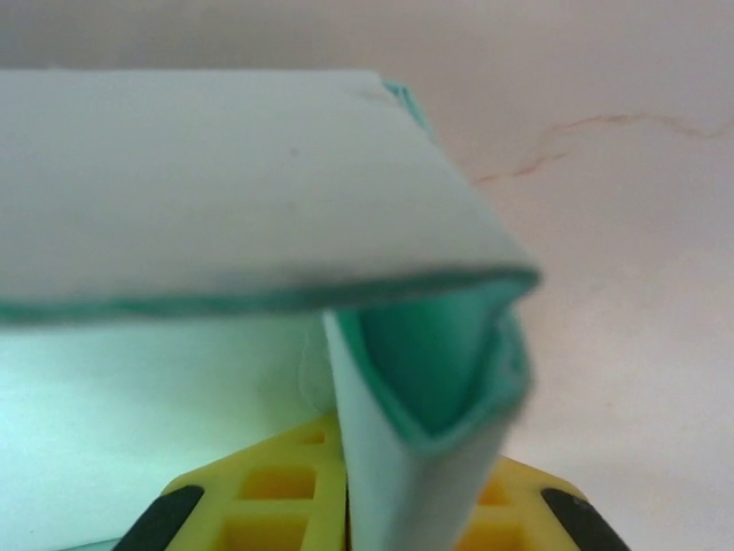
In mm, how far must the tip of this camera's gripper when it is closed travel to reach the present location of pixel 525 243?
52

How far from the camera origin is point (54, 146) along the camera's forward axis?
6.1 cm

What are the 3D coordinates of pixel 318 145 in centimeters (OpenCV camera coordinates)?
(-0.7, -2.0, 6.9)

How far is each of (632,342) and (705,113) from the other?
0.056 m

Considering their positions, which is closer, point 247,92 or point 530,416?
point 247,92

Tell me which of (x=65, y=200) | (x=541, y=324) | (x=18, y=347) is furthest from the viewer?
(x=541, y=324)

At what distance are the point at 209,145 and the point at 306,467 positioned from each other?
51mm

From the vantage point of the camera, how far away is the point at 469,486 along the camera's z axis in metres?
0.071

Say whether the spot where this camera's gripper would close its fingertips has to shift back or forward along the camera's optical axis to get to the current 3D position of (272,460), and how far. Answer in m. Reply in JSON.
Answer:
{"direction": "back", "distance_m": 0.023}

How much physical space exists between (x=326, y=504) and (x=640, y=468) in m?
0.123

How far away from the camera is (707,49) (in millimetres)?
89

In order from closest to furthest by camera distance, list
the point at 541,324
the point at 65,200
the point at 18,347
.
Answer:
the point at 65,200
the point at 18,347
the point at 541,324

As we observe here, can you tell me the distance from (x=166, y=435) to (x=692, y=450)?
154 millimetres

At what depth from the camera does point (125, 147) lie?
6.3cm

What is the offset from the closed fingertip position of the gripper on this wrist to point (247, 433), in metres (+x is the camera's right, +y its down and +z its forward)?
(-0.027, 0.001, 0.004)

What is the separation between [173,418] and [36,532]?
0.040 m

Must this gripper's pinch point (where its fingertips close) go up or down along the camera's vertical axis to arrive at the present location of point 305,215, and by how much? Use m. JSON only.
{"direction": "up", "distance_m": 0.042}

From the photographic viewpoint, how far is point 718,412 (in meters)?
0.136

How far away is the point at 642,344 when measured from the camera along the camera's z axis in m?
0.117

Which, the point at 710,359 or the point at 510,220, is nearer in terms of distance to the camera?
the point at 510,220

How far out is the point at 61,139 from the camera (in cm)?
6.1

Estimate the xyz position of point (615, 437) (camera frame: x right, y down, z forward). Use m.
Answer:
(0.073, 0.047, 0.130)

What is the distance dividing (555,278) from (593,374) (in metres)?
0.034

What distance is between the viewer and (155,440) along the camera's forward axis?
9.4 centimetres

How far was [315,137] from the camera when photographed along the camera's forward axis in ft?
0.227

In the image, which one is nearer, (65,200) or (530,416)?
(65,200)

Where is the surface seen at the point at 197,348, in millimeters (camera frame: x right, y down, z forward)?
(-33, 14, 88)
